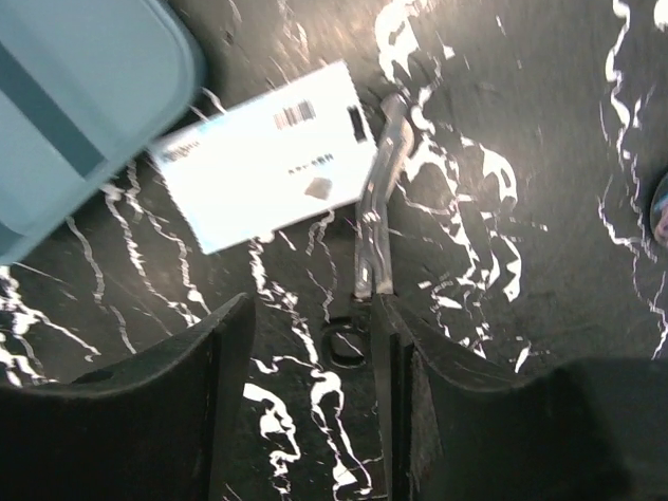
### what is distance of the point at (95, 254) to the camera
22 centimetres

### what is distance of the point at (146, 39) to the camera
18 centimetres

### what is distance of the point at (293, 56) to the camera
18 centimetres

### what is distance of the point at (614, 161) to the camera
18 centimetres

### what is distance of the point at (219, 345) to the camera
10 centimetres

